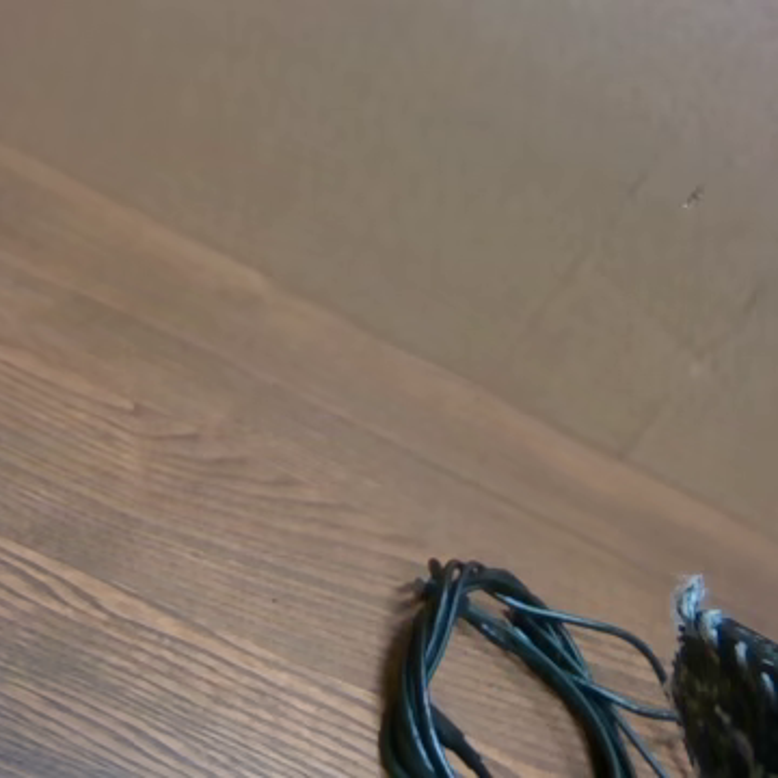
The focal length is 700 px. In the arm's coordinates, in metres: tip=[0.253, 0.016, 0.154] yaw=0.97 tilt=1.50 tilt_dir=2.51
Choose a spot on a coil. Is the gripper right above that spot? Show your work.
Coil: at (411, 681)
Where the gripper would land: below the image
Gap right in the image: about 0.111 m
Gap up in the image: about 0.132 m
Image right, in the arm's axes = (cos(yaw), sin(yaw)) = (cos(0.97), sin(0.97)) = (0.565, 0.825)
Image up, in the arm's axes = (-sin(yaw), cos(yaw)) = (-0.825, 0.565)
Move = gap right * image right + gap up * image up = 0.111 * (0.565, 0.825) + 0.132 * (-0.825, 0.565) = (-0.046, 0.166) m
Goal = tip + move = (0.253, 0.016) + (-0.046, 0.166) = (0.207, 0.182) m
Distance to move = sqrt((-0.046)^2 + 0.166^2) = 0.172 m
Lined up (within 0.02 m)? 0.172 >= 0.02, so no
